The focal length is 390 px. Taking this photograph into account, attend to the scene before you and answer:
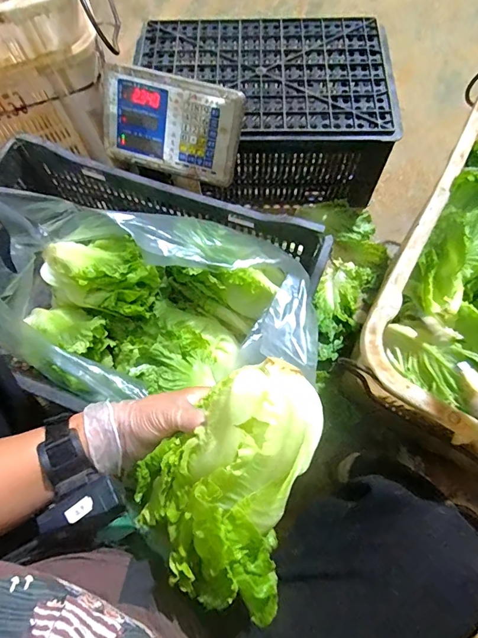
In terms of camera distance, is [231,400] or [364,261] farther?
[364,261]

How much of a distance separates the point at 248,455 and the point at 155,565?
0.171 metres

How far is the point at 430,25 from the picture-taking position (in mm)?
1239

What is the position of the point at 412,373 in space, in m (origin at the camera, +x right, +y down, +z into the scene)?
(0.263, 0.083, 0.588)

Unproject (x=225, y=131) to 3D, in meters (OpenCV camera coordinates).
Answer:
(-0.022, -0.313, 0.646)

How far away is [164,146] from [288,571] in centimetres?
65.2

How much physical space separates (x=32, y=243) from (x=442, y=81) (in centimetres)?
126.7

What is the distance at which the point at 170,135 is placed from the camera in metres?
0.667

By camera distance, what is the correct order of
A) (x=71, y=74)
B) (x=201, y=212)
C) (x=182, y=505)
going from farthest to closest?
(x=71, y=74) > (x=201, y=212) > (x=182, y=505)

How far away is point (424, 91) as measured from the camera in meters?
1.162

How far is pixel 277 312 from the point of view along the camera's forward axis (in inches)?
19.75

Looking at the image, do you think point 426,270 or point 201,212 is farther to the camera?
point 201,212

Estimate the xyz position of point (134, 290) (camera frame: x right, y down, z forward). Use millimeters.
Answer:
(-183, -50, 677)

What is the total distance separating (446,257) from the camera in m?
0.627

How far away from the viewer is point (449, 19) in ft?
4.083

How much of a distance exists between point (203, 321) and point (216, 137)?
1.043 ft

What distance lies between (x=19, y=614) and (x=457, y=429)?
46.1 cm

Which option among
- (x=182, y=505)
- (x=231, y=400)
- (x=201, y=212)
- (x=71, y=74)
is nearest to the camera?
(x=231, y=400)

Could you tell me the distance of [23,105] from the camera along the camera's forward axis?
785mm

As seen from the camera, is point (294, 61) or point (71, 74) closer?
point (71, 74)

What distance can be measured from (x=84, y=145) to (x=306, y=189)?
548 mm

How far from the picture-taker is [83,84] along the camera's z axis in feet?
2.633

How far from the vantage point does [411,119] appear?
3.616 feet
